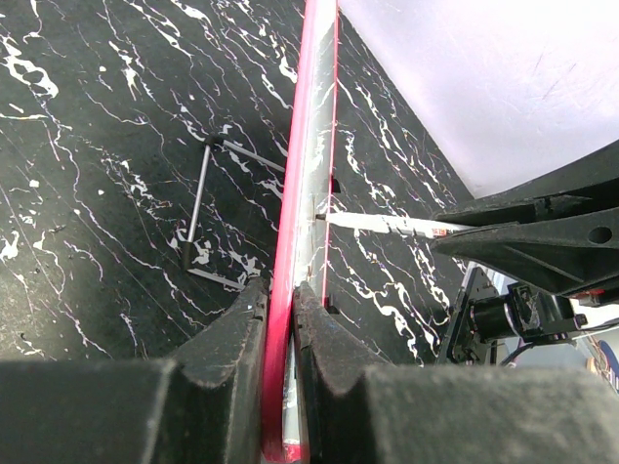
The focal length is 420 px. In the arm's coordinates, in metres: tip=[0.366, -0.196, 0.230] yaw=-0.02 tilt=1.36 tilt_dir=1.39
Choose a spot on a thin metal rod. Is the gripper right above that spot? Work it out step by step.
Thin metal rod: pixel (233, 147)
Going straight down, the gripper lands at: (98, 358)
Gap right in the picture ≈ 0.097 m
Gap up in the picture ≈ 0.229 m
Picture right, in the arm's axes = (cos(yaw), sin(yaw)) = (cos(-0.02), sin(-0.02)) = (1.000, -0.020)
Picture up, in the arm's axes = (-sin(yaw), cos(yaw)) = (0.020, 1.000)
Move = gap right * picture right + gap up * picture up = 0.097 * (1.000, -0.020) + 0.229 * (0.020, 1.000) = (0.102, 0.227) m
New position = tip + move = (0.366, -0.196) + (0.102, 0.227) = (0.468, 0.031) m
Distance to move = sqrt(0.102^2 + 0.227^2) = 0.249 m
Lined up (within 0.02 m)? 0.249 >= 0.02, so no
